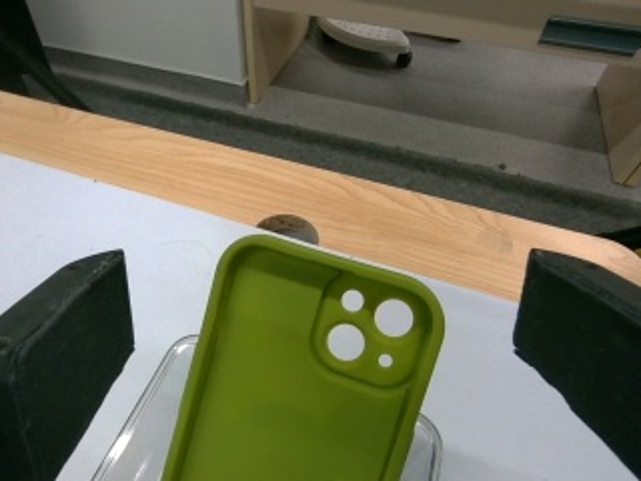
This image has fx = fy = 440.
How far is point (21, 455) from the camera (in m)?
0.06
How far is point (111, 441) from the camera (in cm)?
20.8
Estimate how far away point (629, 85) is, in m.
1.34
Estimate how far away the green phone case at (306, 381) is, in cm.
14.3
